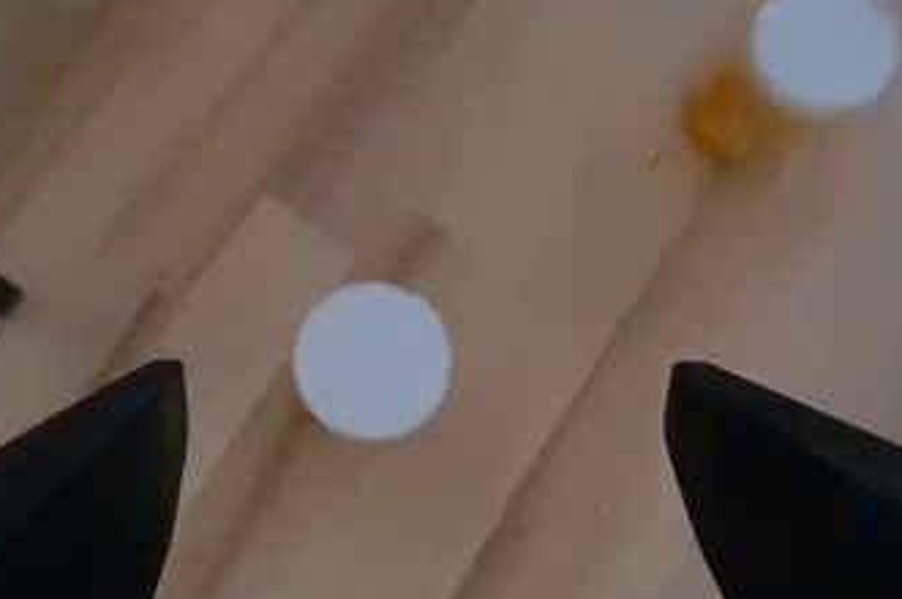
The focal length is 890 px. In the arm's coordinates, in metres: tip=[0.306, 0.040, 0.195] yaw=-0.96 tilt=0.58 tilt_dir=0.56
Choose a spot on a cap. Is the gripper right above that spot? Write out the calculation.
Cap: pixel (374, 358)
Where the gripper would land: (384, 440)
Offset right in the picture ~ -0.003 m
Offset up in the picture ~ 0.023 m
Picture right, in the arm's axes = (cos(yaw), sin(yaw)) = (cos(-0.96), sin(-0.96)) = (0.574, -0.819)
Picture up, in the arm's axes = (-sin(yaw), cos(yaw)) = (0.819, 0.574)
Move = offset right * picture right + offset up * picture up = -0.003 * (0.574, -0.819) + 0.023 * (0.819, 0.574) = (0.017, 0.016) m
Target = tip + move = (0.306, 0.040) + (0.017, 0.016) = (0.323, 0.056) m
Length of the move = sqrt(0.017**2 + 0.016**2) = 0.023 m
Lined up (within 0.02 m)? 0.023 >= 0.02, so no
